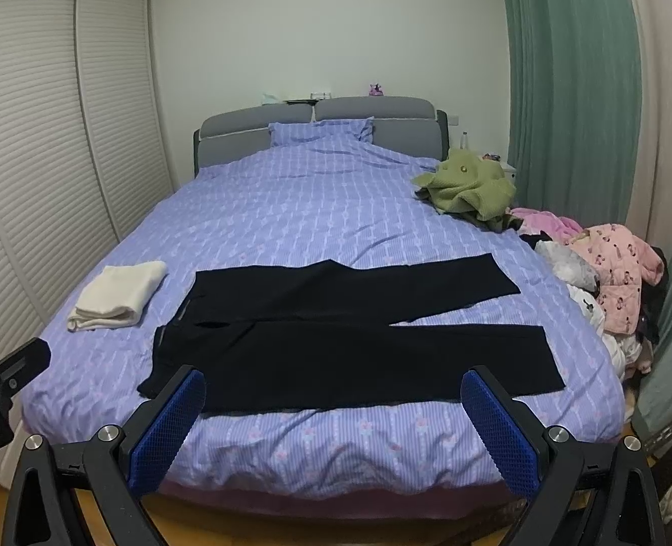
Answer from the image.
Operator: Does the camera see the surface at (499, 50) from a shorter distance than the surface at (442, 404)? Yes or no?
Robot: No.
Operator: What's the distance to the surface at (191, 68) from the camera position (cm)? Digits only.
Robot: 196.4
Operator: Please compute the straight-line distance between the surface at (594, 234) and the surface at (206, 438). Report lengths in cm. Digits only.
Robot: 150.3
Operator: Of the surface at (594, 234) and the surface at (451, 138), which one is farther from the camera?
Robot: surface at (451, 138)
